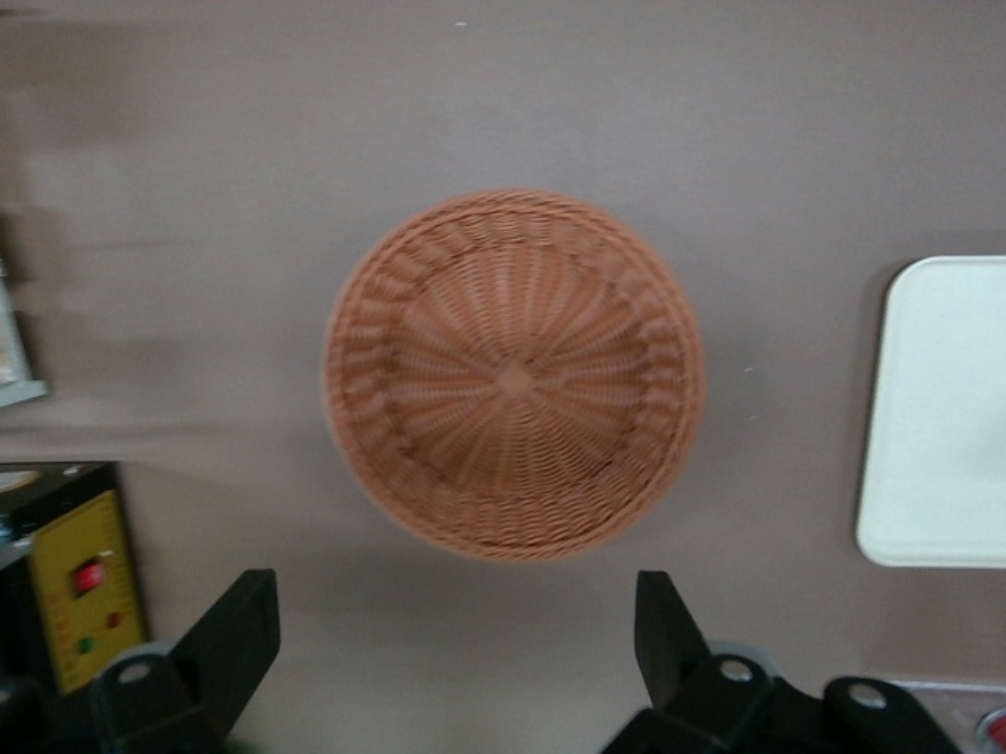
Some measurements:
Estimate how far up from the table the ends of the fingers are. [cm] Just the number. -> 36.2
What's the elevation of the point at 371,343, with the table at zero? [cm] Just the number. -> 2.6
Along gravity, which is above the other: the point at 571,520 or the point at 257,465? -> point at 571,520
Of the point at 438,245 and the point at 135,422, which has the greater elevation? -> point at 438,245
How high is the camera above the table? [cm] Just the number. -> 50.9
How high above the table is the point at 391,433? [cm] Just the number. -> 2.0
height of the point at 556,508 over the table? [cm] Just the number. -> 2.5
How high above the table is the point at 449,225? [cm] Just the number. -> 4.2
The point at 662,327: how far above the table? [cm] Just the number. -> 4.2
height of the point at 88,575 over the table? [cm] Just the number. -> 6.3
